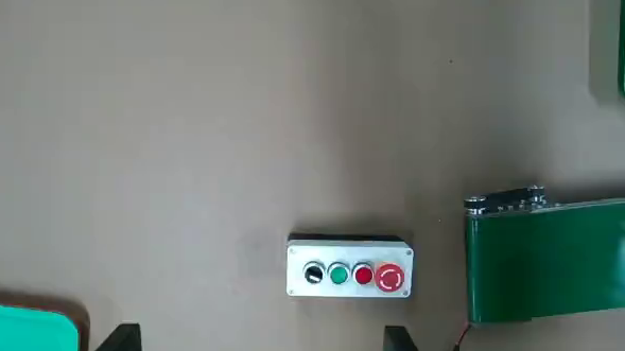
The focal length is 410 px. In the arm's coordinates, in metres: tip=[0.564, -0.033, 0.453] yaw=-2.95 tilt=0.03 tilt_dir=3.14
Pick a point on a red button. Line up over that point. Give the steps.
Red button: at (389, 275)
Where the gripper would land: (278, 192)
Error right in the image ≈ 0.145 m
Error up in the image ≈ -0.102 m
Image right, in the arm's axes = (cos(yaw), sin(yaw)) = (cos(-2.95), sin(-2.95)) = (-0.982, -0.190)
Image up, in the arm's axes = (-sin(yaw), cos(yaw)) = (0.190, -0.982)
Move = error right × image right + error up × image up = 0.145 × (-0.982, -0.190) + (-0.102) × (0.190, -0.982) = (-0.162, 0.073) m
Target = tip + move = (0.564, -0.033) + (-0.162, 0.073) = (0.402, 0.040) m
Length of the move = √((-0.162)² + 0.073²) = 0.178 m
Lined up before moving (within 0.02 m)? 0.178 ≥ 0.02, so no
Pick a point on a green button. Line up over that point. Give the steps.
Green button: at (339, 275)
Where the gripper would land: (278, 192)
Error right in the image ≈ 0.080 m
Error up in the image ≈ -0.103 m
Image right, in the arm's axes = (cos(yaw), sin(yaw)) = (cos(-2.95), sin(-2.95)) = (-0.982, -0.190)
Image up, in the arm's axes = (-sin(yaw), cos(yaw)) = (0.190, -0.982)
Move = error right × image right + error up × image up = 0.080 × (-0.982, -0.190) + (-0.103) × (0.190, -0.982) = (-0.098, 0.086) m
Target = tip + move = (0.564, -0.033) + (-0.098, 0.086) = (0.466, 0.053) m
Length of the move = √((-0.098)² + 0.086²) = 0.130 m
Lined up before moving (within 0.02 m)? 0.130 ≥ 0.02, so no
